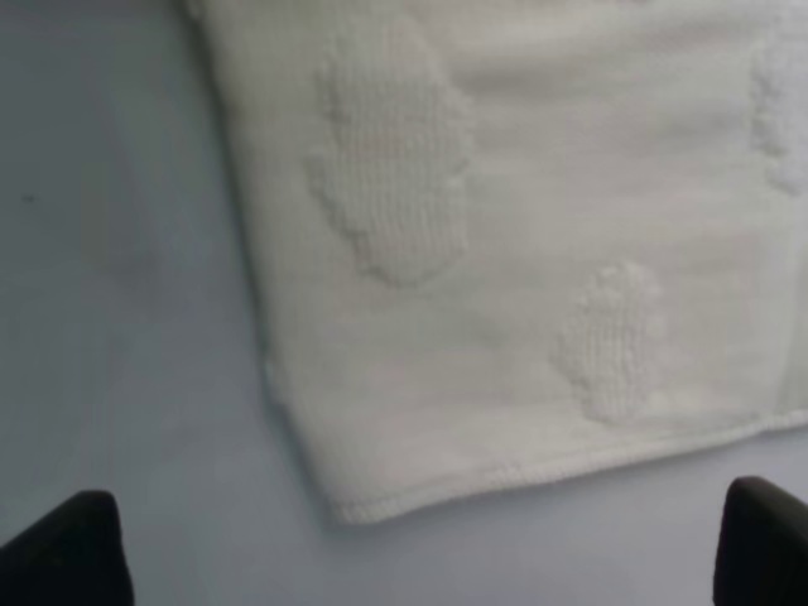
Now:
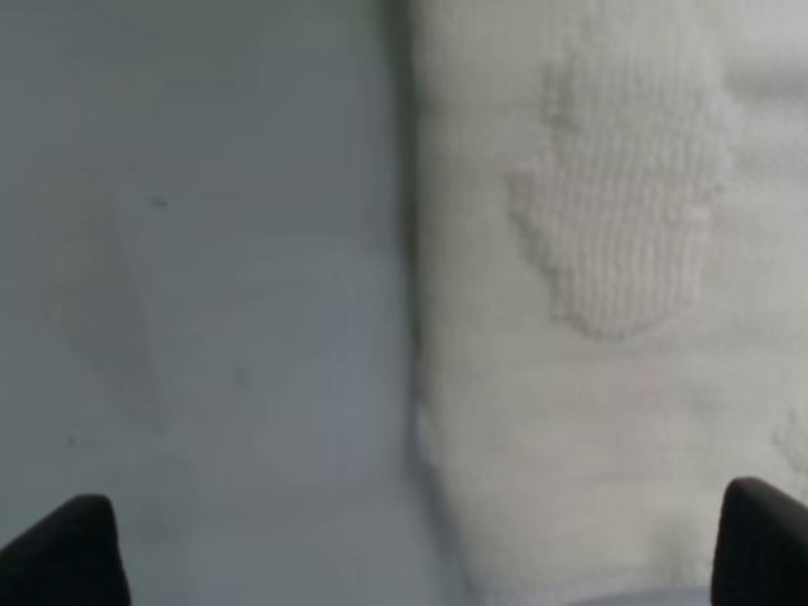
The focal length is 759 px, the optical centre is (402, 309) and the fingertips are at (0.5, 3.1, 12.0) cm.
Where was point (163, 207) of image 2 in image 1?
[34, 203]
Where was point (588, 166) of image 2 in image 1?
[363, 149]
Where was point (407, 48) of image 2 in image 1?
[211, 68]
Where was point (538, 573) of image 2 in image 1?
[379, 486]
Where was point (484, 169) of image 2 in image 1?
[283, 157]
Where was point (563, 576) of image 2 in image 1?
[400, 487]
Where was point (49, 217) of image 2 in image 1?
out of view
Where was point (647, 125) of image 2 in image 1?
[400, 116]
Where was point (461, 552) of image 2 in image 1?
[315, 474]
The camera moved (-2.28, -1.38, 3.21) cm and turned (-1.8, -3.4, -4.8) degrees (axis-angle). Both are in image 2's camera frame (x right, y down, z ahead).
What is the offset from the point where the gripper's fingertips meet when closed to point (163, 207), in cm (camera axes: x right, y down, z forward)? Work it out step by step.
In image 1: (34, 203)
Lens distortion: small
Corrected for the turn = (34, 203) rotated by (1.8, 3.4, 4.8) degrees = (97, 154)
Disparity in x = 97 - 163 = -66 px
Pixels from centre = 97 - 402 = -305 px
Depth = (focal length * move right - pixels from centre * move ahead) / disparity = (759 * (-2.28) - (-305) * 3.21) / (-66) = (-1730.52 - (-979.05)) / (-66) = -751.47 / (-66) = 11.4 cm
Right of the camera = (x - centre x) * depth / focal length = (163 - 402) * 11.4 / 759 = -3.6 cm
Down from the camera = (y - centre y) * depth / focal length = (207 - 309) * 11.4 / 759 = -1.5 cm
Offset = (right, down, depth) - fingertips = (-3.6, -1.5, 11.4) - (0.5, 3.1, 12.0) = (-4.1, -4.6, -0.6) cm
If I closed now, would that point be between the fingertips? no
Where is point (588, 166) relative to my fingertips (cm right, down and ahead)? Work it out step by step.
In image 1: (363, 149)
Lens distortion: small
Corrected for the turn = (363, 149) rotated by (1.8, 3.4, 4.8) degrees = (423, 123)
Disparity in x = 423 - 588 = -165 px
Pixels from centre = 423 - 402 = 21 px
Depth = (focal length * move right - pixels from centre * move ahead) / disparity = (759 * (-2.28) - 21 * 3.21) / (-165) = (-1730.52 - 67.41) / (-165) = -1797.93 / (-165) = 10.9 cm
Right of the camera = (x - centre x) * depth / focal length = (588 - 402) * 10.9 / 759 = 2.7 cm
Down from the camera = (y - centre y) * depth / focal length = (166 - 309) * 10.9 / 759 = -2.1 cm
Offset = (right, down, depth) - fingertips = (2.7, -2.1, 10.9) - (0.5, 3.1, 12.0) = (2.2, -5.2, -1.1) cm
If I closed now, would that point be between the fingertips? no
